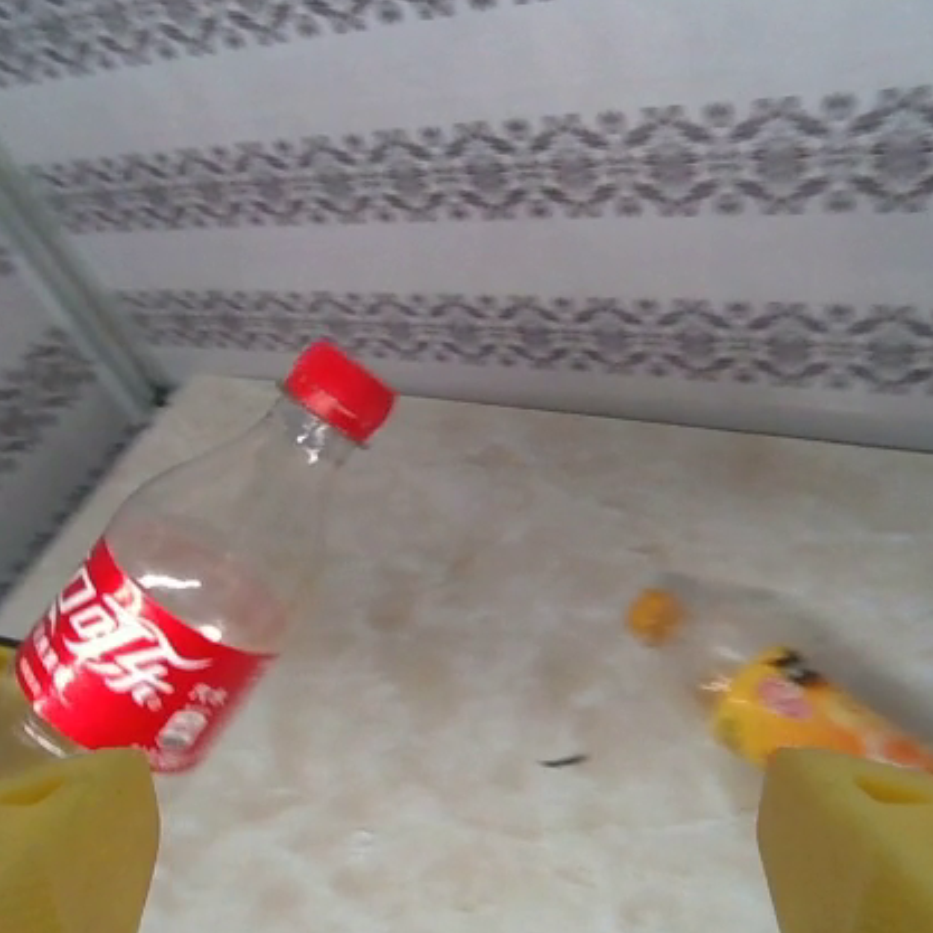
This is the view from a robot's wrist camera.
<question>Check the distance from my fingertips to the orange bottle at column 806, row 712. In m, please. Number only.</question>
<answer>0.369</answer>
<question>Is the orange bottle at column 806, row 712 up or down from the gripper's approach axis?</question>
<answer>down</answer>
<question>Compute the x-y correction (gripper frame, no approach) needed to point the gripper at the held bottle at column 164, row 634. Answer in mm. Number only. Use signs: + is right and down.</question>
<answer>[-78, 72]</answer>
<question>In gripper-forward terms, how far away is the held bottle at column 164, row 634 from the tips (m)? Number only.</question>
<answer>0.123</answer>
